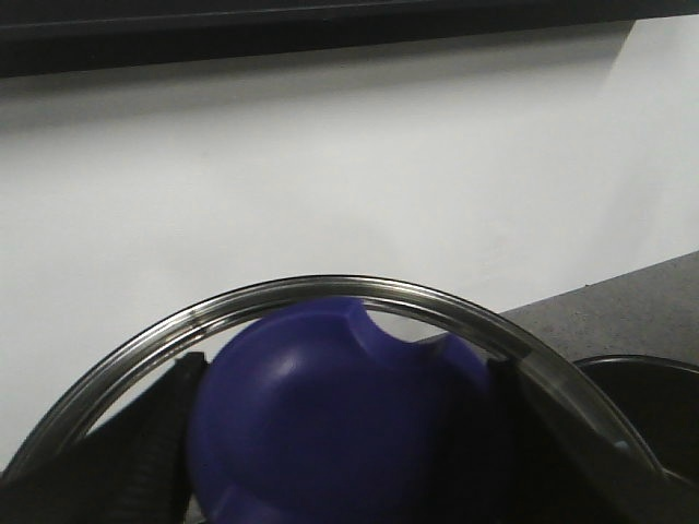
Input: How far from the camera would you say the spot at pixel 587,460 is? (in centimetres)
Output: 7.5 centimetres.
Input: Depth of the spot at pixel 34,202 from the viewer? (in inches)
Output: 12.7 inches.
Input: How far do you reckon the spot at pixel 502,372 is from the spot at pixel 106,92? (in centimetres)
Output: 28.5 centimetres.
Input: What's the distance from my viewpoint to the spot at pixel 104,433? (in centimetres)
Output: 7.8 centimetres.
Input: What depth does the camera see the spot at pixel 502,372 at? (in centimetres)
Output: 10.4 centimetres.
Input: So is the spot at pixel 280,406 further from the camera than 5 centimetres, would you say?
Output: Yep.
